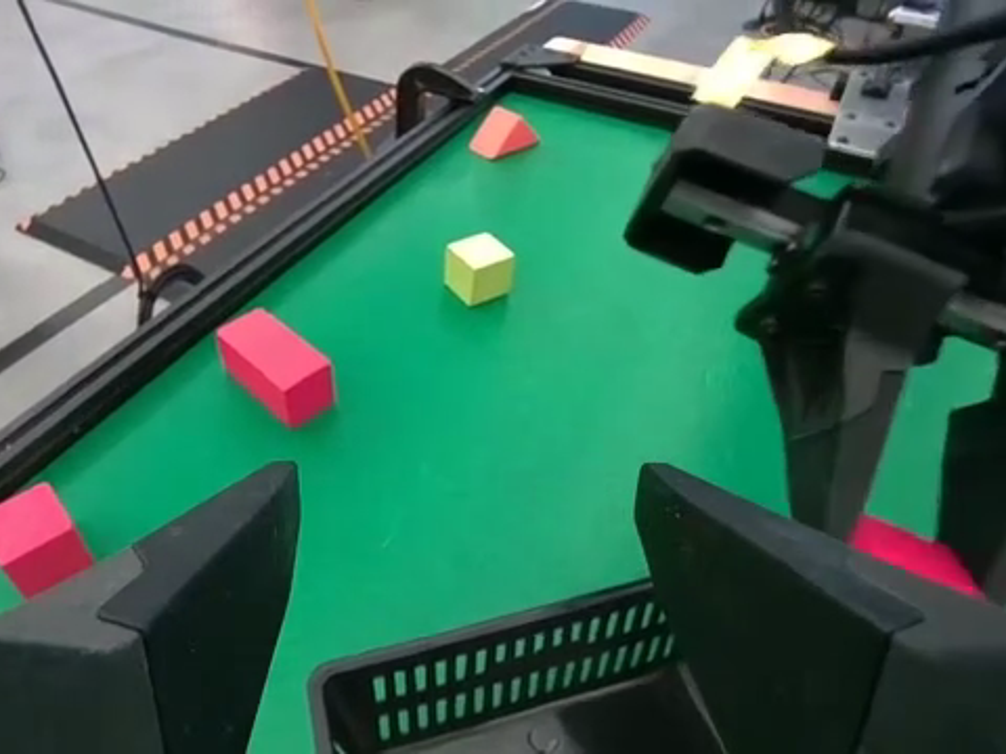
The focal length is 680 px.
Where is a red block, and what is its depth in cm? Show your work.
Position in the image: (273, 363)
Edge pixels: (229, 323), (326, 410)
Apparent size = √((326 − 229)² + (410 − 323)²) = 130 px
True size ≈ 7.0 cm
Depth = focal length × true size ÷ apparent size = 680 × 7.0 ÷ 130 = 36.6 cm
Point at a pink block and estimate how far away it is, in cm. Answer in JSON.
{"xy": [939, 562], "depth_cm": 17.5}
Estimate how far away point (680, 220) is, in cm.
21.8
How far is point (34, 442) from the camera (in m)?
0.32
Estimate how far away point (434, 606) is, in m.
0.28
